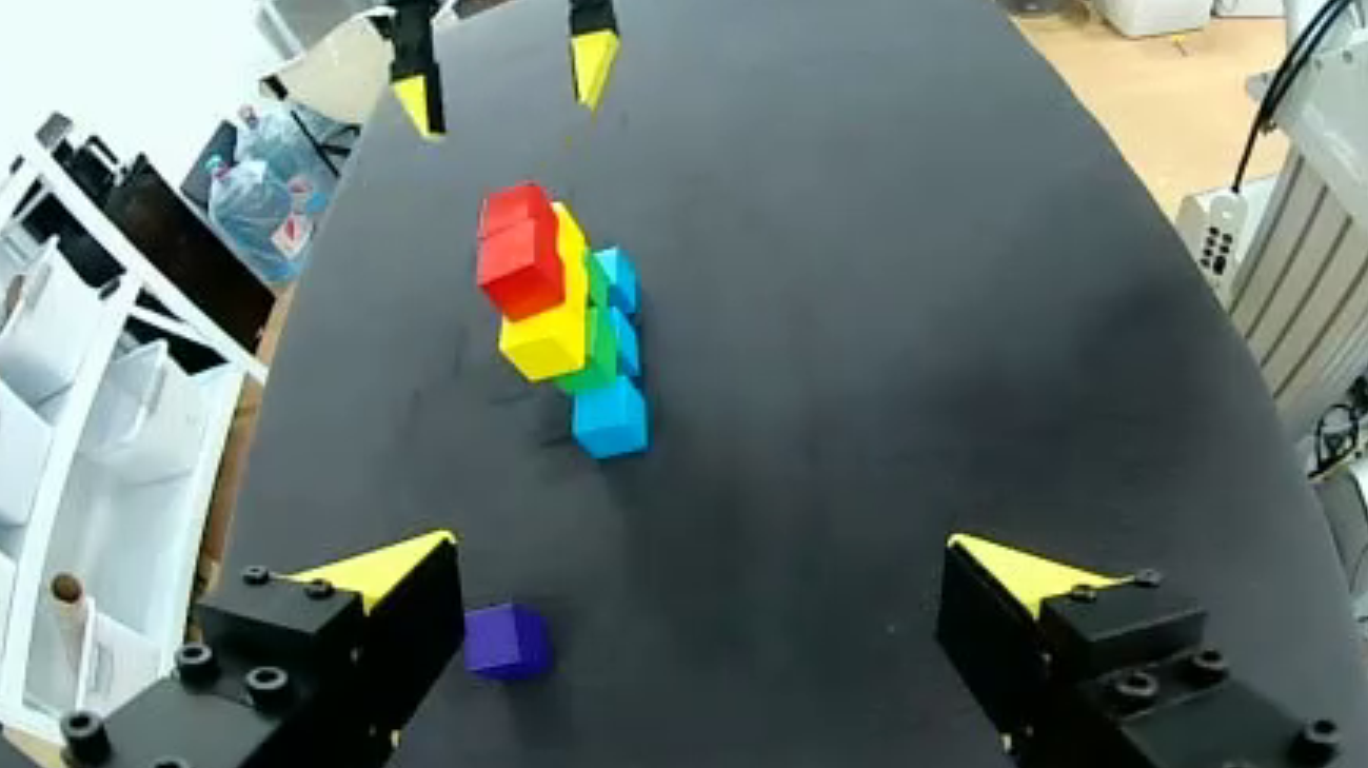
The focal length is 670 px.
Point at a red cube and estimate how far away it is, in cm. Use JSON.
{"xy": [522, 279], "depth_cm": 29.0}
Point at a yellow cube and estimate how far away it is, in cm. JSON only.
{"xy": [544, 342], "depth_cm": 29.9}
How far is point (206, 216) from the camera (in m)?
1.746
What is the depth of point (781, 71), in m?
0.525
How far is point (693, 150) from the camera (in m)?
0.492
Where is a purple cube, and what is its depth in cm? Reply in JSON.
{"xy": [510, 649], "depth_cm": 26.7}
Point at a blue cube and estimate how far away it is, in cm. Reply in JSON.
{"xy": [608, 421], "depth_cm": 32.9}
